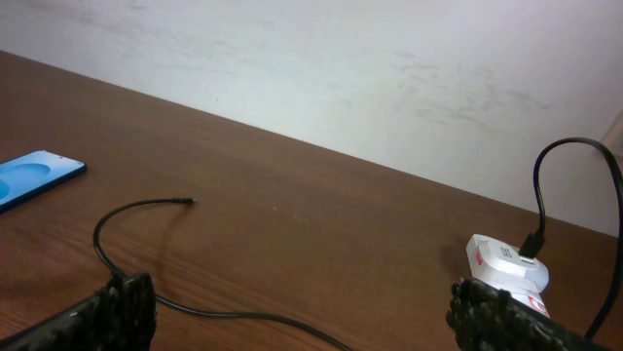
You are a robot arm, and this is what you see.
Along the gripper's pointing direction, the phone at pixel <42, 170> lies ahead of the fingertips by 273 mm.
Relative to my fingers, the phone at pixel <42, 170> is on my left.
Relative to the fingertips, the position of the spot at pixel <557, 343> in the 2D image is lower.
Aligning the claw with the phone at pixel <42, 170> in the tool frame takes 325 mm left and 82 mm down.
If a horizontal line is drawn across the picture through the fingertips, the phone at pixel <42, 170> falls above it.
